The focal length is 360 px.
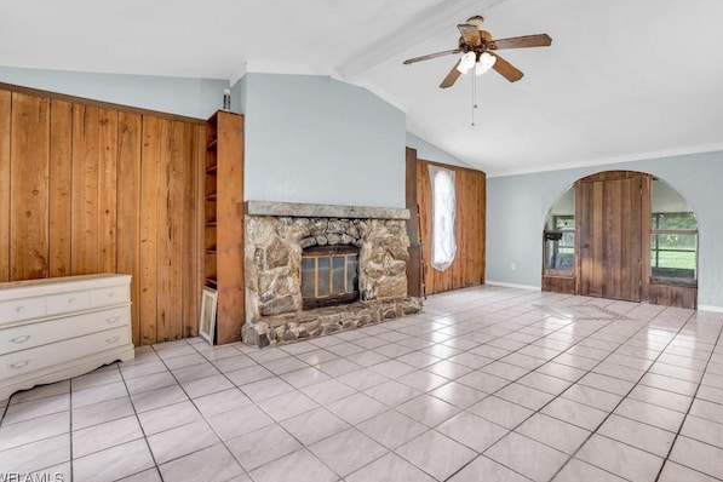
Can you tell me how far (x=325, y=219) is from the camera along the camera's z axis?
4.22 m

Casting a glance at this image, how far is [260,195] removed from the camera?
3837 millimetres

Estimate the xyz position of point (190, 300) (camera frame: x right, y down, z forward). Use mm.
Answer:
(-1836, 643, 3956)

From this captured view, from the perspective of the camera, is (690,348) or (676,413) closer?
(676,413)

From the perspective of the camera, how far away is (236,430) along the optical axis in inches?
84.2

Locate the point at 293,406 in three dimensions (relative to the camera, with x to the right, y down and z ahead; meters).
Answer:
(-0.45, 1.09, 2.42)

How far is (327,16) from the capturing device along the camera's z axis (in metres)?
3.02

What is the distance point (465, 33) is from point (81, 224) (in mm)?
3614

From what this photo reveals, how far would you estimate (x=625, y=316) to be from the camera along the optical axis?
491 cm

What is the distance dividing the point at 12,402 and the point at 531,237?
733cm

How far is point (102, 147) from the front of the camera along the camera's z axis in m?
3.38

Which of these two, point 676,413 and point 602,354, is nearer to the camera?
point 676,413

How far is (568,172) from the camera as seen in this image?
653 cm

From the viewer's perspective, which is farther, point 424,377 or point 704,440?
point 424,377

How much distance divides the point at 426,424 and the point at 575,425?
0.88 m

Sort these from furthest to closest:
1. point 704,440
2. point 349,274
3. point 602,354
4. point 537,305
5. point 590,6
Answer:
point 537,305, point 349,274, point 602,354, point 590,6, point 704,440

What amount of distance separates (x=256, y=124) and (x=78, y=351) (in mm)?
2533

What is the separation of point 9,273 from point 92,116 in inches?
58.4

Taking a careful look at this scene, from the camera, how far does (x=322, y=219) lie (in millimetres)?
4199

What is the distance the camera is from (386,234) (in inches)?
188

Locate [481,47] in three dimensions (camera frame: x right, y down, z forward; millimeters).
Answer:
(931, -1499, 2781)

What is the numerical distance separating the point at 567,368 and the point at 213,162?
3.94 meters

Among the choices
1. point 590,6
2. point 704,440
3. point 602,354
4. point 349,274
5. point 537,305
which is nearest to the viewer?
point 704,440
